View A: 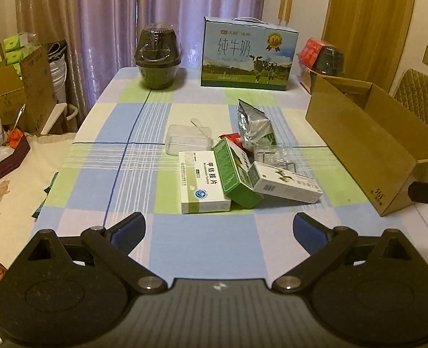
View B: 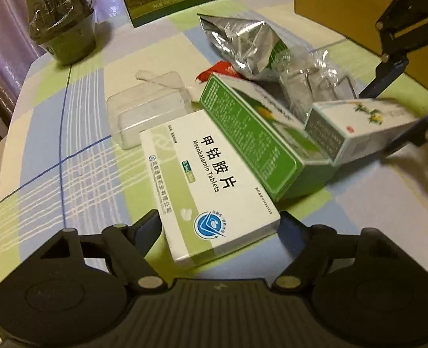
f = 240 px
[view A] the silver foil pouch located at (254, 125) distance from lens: 462 mm
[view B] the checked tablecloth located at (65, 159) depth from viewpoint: 235 mm
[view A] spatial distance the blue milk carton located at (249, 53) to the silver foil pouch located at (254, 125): 288 mm
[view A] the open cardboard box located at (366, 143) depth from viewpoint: 372 mm
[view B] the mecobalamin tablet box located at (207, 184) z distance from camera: 153 mm
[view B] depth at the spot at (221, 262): 158 mm
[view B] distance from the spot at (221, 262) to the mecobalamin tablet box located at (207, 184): 56 mm
